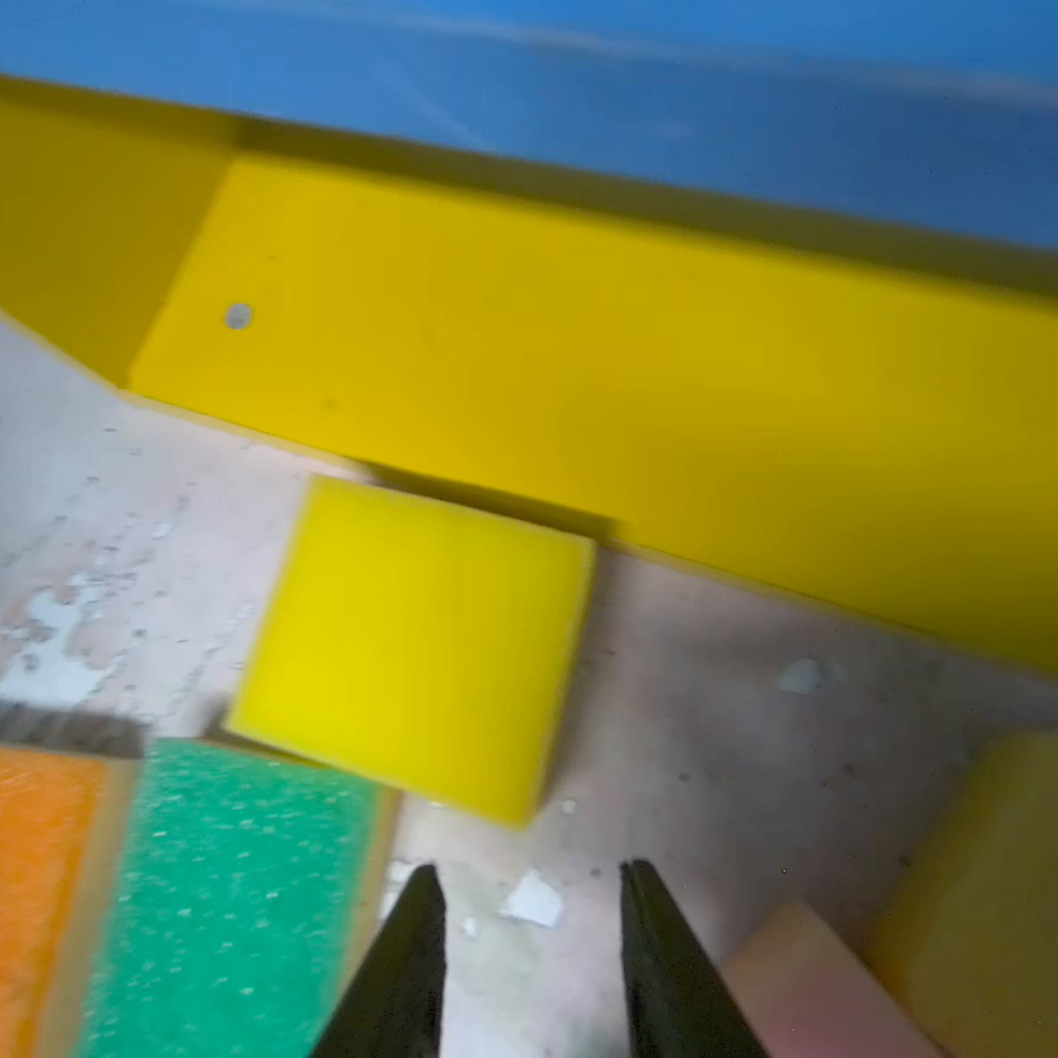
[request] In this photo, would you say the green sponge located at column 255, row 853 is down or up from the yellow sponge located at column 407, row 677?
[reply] Down.
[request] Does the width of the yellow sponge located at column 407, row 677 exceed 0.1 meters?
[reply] Nope.
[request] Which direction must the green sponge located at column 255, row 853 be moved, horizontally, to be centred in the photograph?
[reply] Right.
